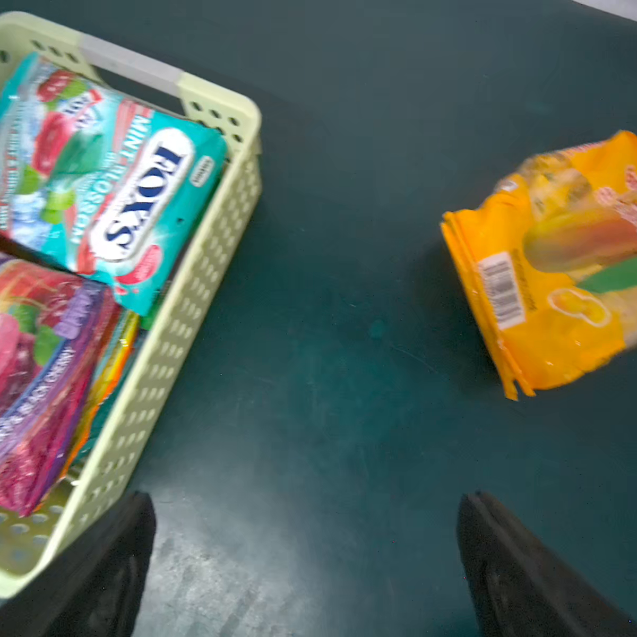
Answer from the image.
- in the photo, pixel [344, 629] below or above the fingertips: Below.
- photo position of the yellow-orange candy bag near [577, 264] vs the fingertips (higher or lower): Higher.
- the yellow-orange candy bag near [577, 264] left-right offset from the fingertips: 20 cm to the right.
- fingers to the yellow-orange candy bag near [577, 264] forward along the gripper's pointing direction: 18 cm.
